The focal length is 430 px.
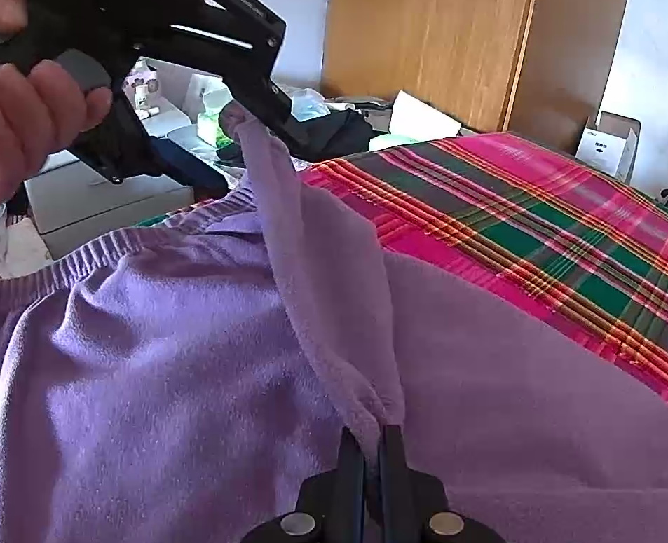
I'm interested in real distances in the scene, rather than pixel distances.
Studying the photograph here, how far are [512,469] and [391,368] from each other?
5.9 cm

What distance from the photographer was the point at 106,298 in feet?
0.649

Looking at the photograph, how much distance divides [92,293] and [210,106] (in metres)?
0.634

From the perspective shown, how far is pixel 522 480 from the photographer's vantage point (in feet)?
0.425

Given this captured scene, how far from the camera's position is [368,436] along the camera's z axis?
11.1 centimetres

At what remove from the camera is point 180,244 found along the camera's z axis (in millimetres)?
238

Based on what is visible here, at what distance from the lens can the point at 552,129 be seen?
1100mm

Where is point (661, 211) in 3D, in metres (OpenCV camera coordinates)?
(0.376, -0.084, 0.393)

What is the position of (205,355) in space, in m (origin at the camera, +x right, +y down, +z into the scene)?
(-0.055, 0.035, 0.175)

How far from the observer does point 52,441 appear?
13.7cm

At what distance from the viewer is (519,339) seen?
18.8 cm

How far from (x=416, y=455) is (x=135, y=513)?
10.2 cm

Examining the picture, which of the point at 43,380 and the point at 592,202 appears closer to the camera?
the point at 43,380

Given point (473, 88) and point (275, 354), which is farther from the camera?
point (473, 88)

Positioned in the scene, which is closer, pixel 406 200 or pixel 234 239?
pixel 234 239

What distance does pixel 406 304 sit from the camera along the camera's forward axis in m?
0.200
